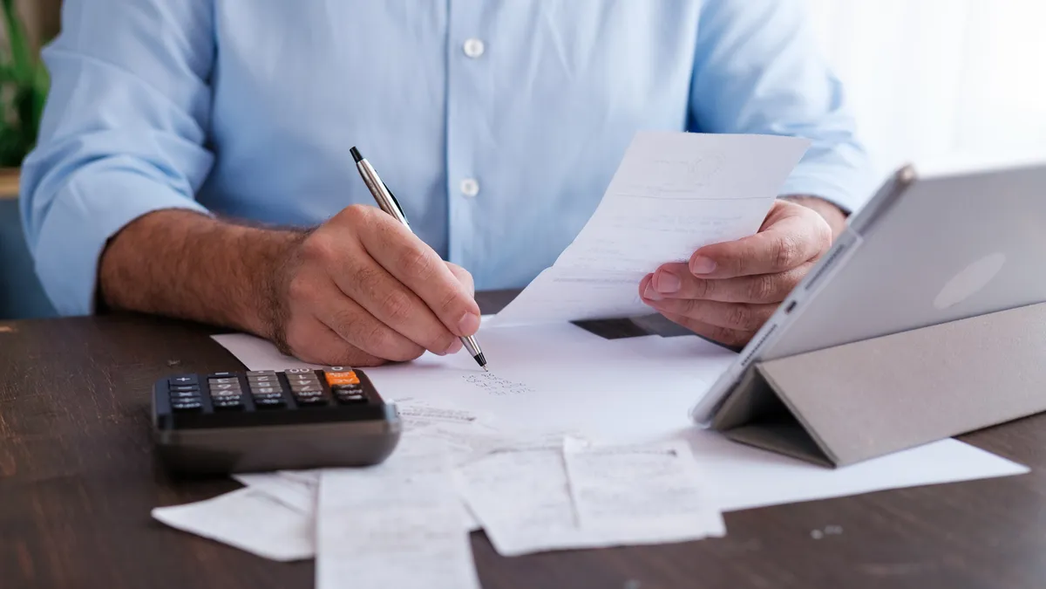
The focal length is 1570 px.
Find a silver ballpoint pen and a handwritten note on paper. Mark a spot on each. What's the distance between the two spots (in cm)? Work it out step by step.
Silver ballpoint pen: at (398, 216), depth ≈ 87.7 cm
Handwritten note on paper: at (658, 220), depth ≈ 81.3 cm
Offset across the image ≈ 13.9 cm
Depth offset = 87.7 - 81.3 = 6.4 cm
Total distance = √(offset across the image² + depth offset²) = √(13.9² + 6.4²) = 15.3 cm
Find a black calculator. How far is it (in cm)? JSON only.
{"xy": [272, 421], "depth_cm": 66.7}
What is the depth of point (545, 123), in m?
1.161
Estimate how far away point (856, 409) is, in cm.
70.6
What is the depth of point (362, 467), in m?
0.673
